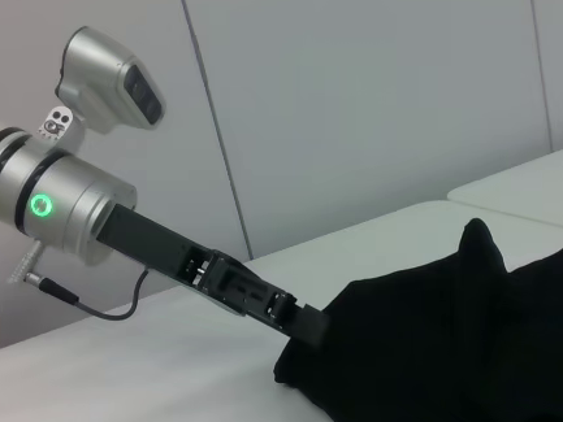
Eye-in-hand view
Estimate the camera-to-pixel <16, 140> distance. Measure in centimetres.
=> About 46.1 cm
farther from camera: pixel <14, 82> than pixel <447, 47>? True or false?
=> False
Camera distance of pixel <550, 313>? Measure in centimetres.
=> About 51.6 cm
